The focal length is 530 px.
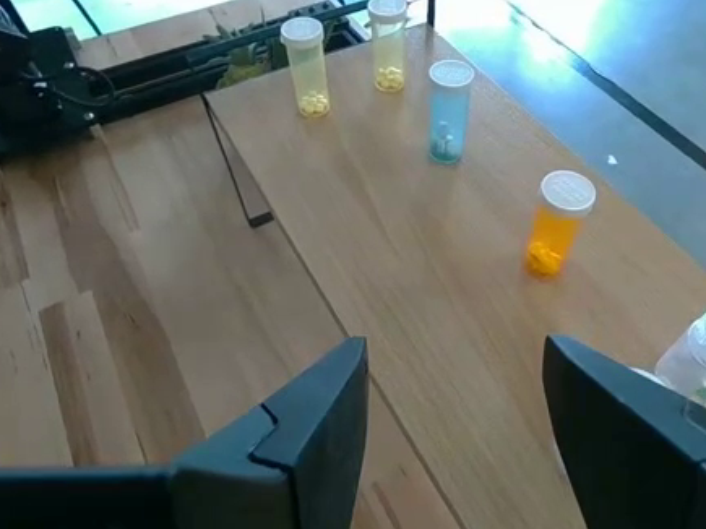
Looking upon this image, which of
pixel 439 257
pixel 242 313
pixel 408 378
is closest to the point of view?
pixel 408 378

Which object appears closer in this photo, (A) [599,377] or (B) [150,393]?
(A) [599,377]

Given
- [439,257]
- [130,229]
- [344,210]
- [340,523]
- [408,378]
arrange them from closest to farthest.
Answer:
1. [340,523]
2. [408,378]
3. [439,257]
4. [344,210]
5. [130,229]

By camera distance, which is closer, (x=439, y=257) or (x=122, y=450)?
(x=439, y=257)

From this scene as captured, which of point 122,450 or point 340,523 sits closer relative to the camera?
point 340,523

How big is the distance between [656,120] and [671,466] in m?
2.09

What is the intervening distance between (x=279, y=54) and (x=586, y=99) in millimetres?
1663

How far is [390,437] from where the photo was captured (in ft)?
1.28

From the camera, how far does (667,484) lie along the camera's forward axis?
0.199 ft

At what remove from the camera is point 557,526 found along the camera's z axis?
0.701 ft

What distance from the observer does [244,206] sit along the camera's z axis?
530 mm

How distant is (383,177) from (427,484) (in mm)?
216

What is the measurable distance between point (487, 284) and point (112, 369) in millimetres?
314

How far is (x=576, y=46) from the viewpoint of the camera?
206.8cm

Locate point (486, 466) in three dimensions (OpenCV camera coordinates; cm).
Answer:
(6.0, 9.1, 23.1)

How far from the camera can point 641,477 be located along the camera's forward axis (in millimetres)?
66

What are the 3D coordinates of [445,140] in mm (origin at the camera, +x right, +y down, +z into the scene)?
(60, -79, 332)

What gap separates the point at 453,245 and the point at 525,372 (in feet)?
0.28

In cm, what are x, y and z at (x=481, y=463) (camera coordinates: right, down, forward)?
(5.8, 9.0, 23.2)

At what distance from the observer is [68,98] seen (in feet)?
1.96

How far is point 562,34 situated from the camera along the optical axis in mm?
2119

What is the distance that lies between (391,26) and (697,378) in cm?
28.0

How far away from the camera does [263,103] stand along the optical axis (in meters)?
0.39
